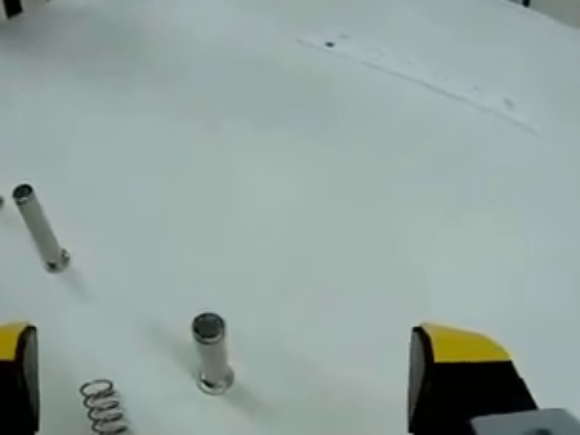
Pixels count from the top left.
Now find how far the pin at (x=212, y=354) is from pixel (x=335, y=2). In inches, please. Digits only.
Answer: 22.4
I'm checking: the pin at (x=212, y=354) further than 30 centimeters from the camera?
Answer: Nope
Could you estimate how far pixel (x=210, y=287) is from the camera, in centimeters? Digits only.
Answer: 21.0
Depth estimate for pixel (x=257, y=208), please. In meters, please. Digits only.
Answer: 0.253
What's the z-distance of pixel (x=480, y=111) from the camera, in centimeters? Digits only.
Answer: 36.6
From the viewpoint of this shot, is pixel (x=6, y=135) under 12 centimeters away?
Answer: Nope
